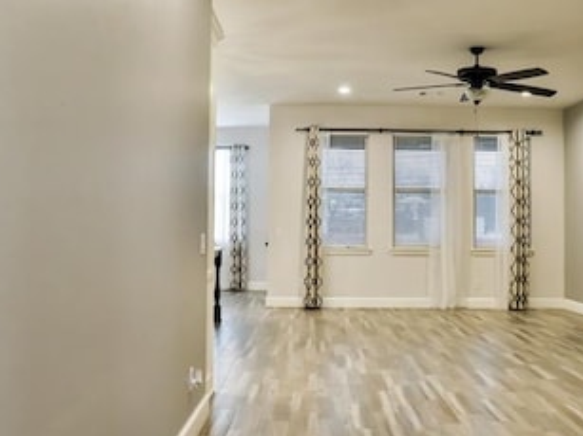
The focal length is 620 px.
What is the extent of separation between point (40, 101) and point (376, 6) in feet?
11.6

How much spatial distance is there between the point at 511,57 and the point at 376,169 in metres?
2.71

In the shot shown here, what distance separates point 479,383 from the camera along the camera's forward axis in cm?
423

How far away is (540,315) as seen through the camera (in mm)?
7512

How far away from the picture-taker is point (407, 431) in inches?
128

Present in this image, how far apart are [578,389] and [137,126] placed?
3.43 m

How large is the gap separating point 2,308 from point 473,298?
7543mm

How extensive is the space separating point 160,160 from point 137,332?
671 millimetres

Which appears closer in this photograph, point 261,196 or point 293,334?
point 293,334

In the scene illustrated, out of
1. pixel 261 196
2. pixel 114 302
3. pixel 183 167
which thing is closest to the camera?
pixel 114 302

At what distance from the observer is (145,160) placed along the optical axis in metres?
2.20

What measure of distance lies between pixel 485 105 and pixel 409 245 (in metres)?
2.13

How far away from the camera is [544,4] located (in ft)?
14.2

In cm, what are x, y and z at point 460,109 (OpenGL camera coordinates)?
(225, 145, -805)

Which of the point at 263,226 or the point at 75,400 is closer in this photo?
the point at 75,400

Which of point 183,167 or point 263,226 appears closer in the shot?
point 183,167

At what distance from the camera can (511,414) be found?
11.6 ft

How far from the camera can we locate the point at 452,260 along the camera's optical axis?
798 centimetres

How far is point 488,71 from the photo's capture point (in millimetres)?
5188

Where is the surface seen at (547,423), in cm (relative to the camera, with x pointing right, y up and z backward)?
(142, -114, -335)

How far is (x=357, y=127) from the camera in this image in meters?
8.13

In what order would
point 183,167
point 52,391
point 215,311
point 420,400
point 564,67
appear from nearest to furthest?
1. point 52,391
2. point 183,167
3. point 420,400
4. point 564,67
5. point 215,311

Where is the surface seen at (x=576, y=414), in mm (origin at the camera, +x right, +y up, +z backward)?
(1658, -1141, -3503)
